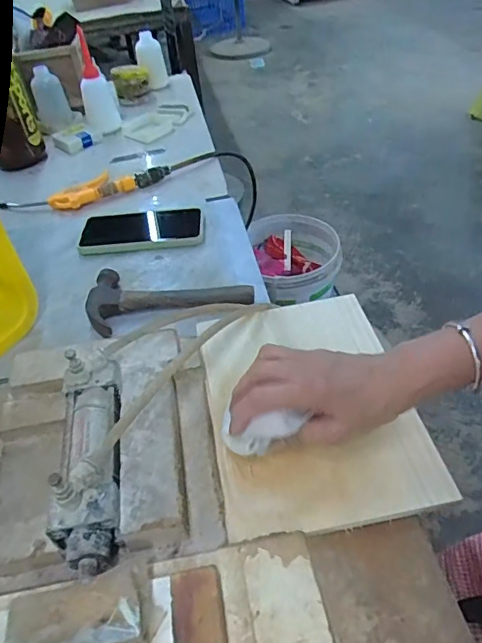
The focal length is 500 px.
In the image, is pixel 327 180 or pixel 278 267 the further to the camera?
pixel 327 180

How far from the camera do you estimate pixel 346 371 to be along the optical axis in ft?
1.185

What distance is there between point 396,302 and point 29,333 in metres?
1.199

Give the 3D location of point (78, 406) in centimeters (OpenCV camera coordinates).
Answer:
(-13.2, 6.8, 40.1)

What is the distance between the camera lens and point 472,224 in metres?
1.765

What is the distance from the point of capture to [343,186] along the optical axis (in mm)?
2015

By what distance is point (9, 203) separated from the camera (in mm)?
802

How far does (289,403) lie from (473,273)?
140.9 cm

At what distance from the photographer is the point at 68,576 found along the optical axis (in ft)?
1.117

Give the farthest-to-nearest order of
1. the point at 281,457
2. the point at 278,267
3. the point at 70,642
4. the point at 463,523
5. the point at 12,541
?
the point at 278,267 → the point at 463,523 → the point at 281,457 → the point at 12,541 → the point at 70,642

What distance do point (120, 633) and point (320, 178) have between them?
6.488 feet

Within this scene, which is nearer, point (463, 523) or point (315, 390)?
point (315, 390)

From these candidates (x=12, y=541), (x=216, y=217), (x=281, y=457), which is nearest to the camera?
(x=12, y=541)

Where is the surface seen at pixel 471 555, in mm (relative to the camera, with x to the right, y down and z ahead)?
(189, 191, 406)

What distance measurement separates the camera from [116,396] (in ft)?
1.341

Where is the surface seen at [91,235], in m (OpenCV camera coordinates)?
(-0.205, -0.118, 0.683)

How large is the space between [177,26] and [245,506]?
5.596 feet

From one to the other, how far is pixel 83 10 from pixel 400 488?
2.006m

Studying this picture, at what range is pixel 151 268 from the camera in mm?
638

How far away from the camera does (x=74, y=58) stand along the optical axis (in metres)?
0.984

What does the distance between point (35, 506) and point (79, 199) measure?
50.6cm

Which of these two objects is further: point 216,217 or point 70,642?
point 216,217

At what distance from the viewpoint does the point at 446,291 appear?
60.24 inches
